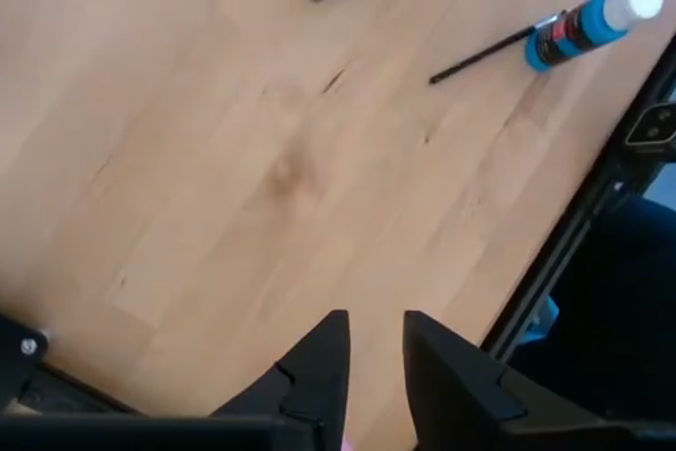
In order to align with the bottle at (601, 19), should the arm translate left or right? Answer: right
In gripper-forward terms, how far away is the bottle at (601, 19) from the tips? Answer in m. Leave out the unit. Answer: 0.243
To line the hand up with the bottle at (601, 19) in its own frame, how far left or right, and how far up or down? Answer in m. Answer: 0.174 to the right, 0.102 up
